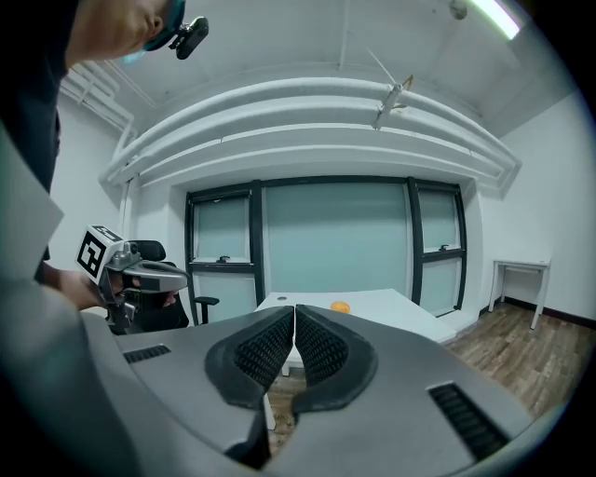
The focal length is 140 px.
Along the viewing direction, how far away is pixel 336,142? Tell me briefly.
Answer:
Looks like 3.6 ft.
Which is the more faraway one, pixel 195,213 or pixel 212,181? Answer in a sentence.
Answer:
I'd go with pixel 195,213.
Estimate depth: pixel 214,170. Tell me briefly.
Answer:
Depth: 3.9 ft.
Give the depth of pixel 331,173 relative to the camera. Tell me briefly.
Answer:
Depth: 4.4 ft.
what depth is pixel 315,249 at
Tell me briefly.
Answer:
Close to 4.7 ft.
